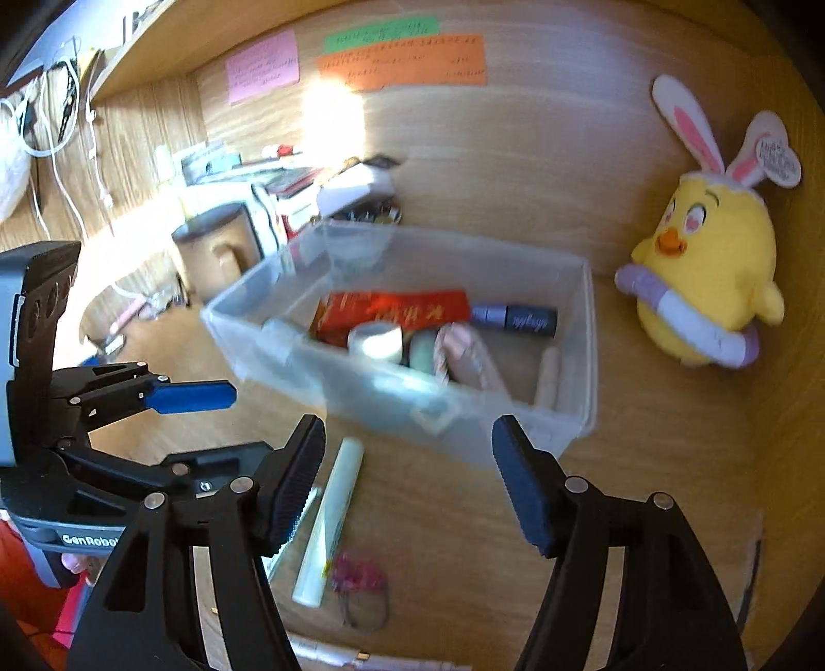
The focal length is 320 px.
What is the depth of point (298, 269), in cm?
28.8
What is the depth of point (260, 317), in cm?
25.5
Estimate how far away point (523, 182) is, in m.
0.31
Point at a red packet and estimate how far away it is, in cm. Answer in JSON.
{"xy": [342, 310], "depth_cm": 26.2}
